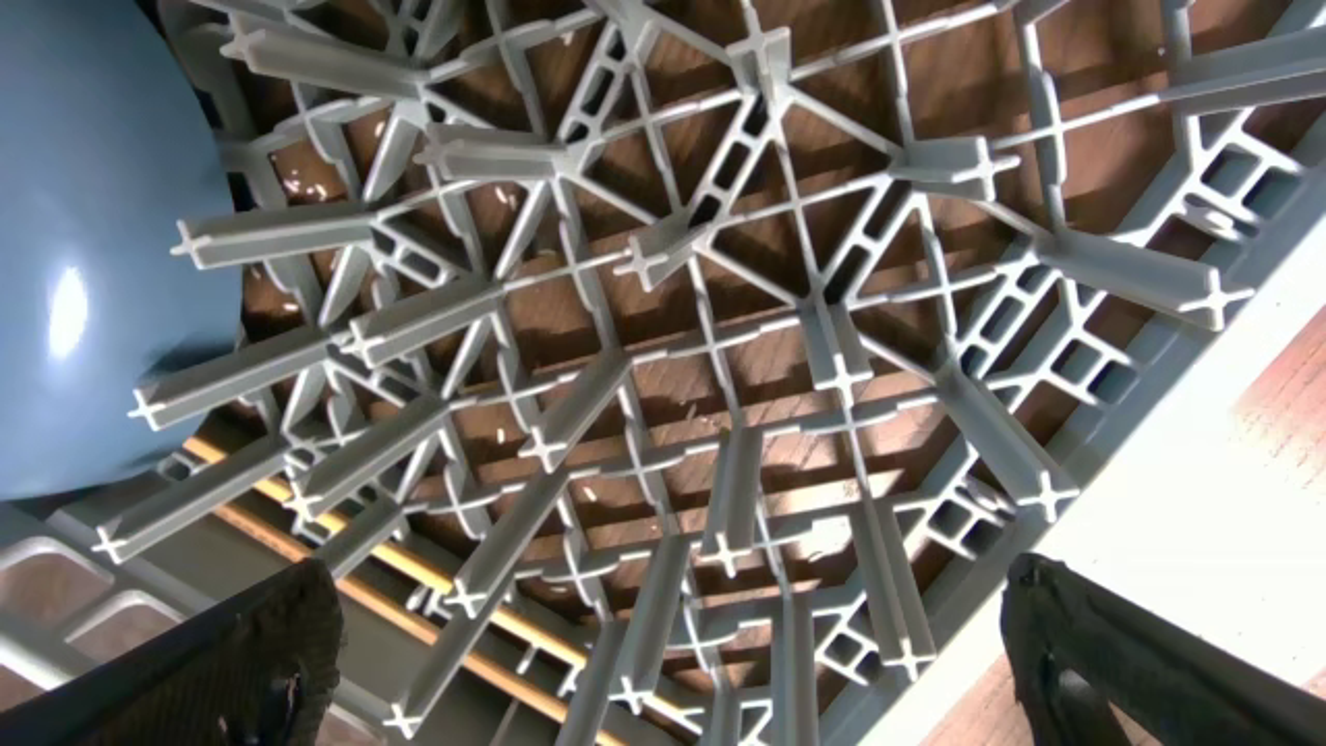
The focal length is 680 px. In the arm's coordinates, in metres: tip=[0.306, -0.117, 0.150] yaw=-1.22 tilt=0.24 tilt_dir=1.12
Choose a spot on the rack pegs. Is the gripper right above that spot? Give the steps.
Rack pegs: pixel (734, 494)
Going straight down, the gripper lands at: (732, 362)
Error right in the picture ≈ 0.005 m
Error up in the picture ≈ -0.036 m
Picture right, in the arm's axes = (cos(yaw), sin(yaw)) = (cos(-1.22), sin(-1.22)) = (0.344, -0.939)
Picture up, in the arm's axes = (-sin(yaw), cos(yaw)) = (0.939, 0.344)
Move = error right · picture right + error up · picture up = 0.005 · (0.344, -0.939) + (-0.036) · (0.939, 0.344) = (-0.032, -0.017) m
New position = tip + move = (0.306, -0.117) + (-0.032, -0.017) = (0.274, -0.134) m
Distance to move = √((-0.032)² + (-0.017)²) = 0.036 m
Lined up (within 0.02 m)? 0.036 ≥ 0.02, so no
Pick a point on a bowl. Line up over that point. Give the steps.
Bowl: pixel (83, 247)
Going straight down, the gripper lands at: (732, 362)
Error right in the picture ≈ -0.168 m
Error up in the picture ≈ 0.043 m
Picture right, in the arm's axes = (cos(yaw), sin(yaw)) = (cos(-1.22), sin(-1.22)) = (0.344, -0.939)
Picture up, in the arm's axes = (-sin(yaw), cos(yaw)) = (0.939, 0.344)
Move = error right · picture right + error up · picture up = -0.168 · (0.344, -0.939) + 0.043 · (0.939, 0.344) = (-0.017, 0.173) m
New position = tip + move = (0.306, -0.117) + (-0.017, 0.173) = (0.289, 0.056) m
Distance to move = √((-0.017)² + 0.173²) = 0.174 m
Lined up already (within 0.02 m)? 0.174 ≥ 0.02, so no
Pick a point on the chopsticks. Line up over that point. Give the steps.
Chopsticks: pixel (419, 568)
Going straight down, the gripper lands at: (732, 362)
Error right in the picture ≈ -0.123 m
Error up in the picture ≈ -0.091 m
Picture right, in the arm's axes = (cos(yaw), sin(yaw)) = (cos(-1.22), sin(-1.22)) = (0.344, -0.939)
Picture up, in the arm's axes = (-sin(yaw), cos(yaw)) = (0.939, 0.344)
Move = error right · picture right + error up · picture up = -0.123 · (0.344, -0.939) + (-0.091) · (0.939, 0.344) = (-0.128, 0.084) m
New position = tip + move = (0.306, -0.117) + (-0.128, 0.084) = (0.178, -0.033) m
Distance to move = √((-0.128)² + 0.084²) = 0.153 m
Lined up already (within 0.02 m)? 0.153 ≥ 0.02, so no
